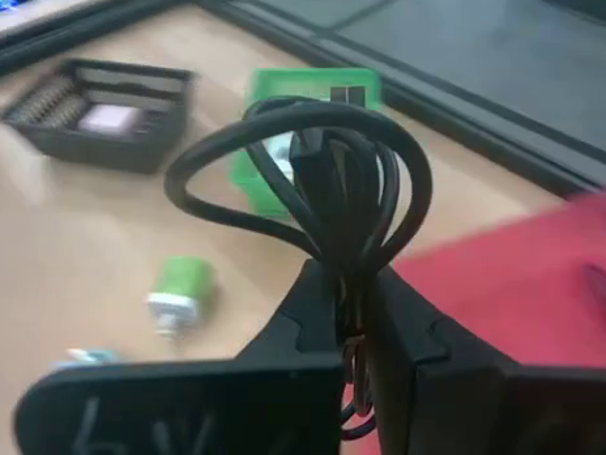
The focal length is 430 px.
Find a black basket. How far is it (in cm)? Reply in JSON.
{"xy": [88, 83], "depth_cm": 45.5}
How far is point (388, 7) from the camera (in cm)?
262.7
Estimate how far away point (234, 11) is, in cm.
59.9
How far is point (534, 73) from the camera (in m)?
2.085
